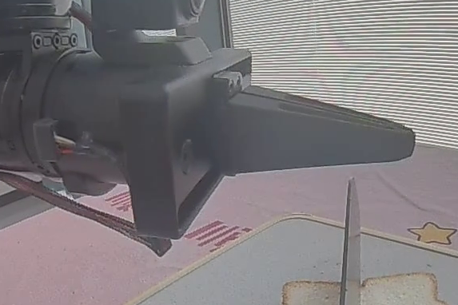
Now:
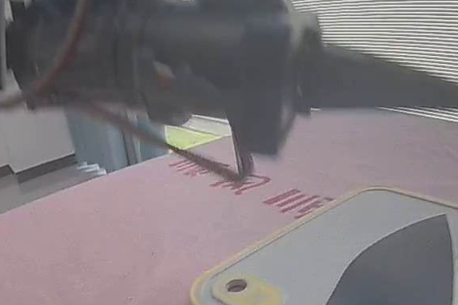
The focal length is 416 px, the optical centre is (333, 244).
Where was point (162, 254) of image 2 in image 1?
[81, 293]
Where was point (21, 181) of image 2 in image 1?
out of view
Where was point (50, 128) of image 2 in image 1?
hidden
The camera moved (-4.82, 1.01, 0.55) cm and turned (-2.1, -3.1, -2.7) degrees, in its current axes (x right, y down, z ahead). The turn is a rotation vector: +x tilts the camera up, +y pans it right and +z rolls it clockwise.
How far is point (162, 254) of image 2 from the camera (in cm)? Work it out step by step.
In image 1: (81, 293)
Lens distortion: too large to triangulate
Depth ≈ 27.0 cm
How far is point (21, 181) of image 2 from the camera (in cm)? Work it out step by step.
In image 1: out of view, so can't triangulate
Depth ≈ 271.7 cm
